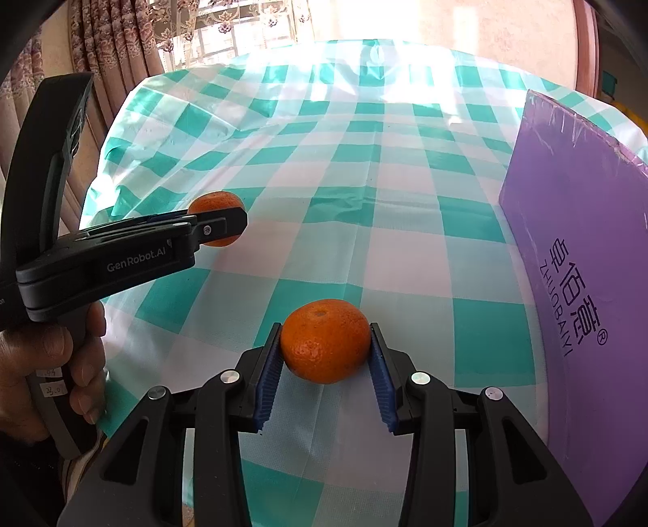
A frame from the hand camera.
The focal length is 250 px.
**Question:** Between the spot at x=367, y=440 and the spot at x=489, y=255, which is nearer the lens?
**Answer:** the spot at x=367, y=440

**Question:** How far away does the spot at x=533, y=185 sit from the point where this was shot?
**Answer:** 12.5 cm

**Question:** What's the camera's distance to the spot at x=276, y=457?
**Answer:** 9.1 cm

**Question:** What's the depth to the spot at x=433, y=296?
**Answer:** 14.2 cm

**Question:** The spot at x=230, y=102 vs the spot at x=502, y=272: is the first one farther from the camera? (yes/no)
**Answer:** yes

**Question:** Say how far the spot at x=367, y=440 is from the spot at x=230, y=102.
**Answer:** 55.2 cm

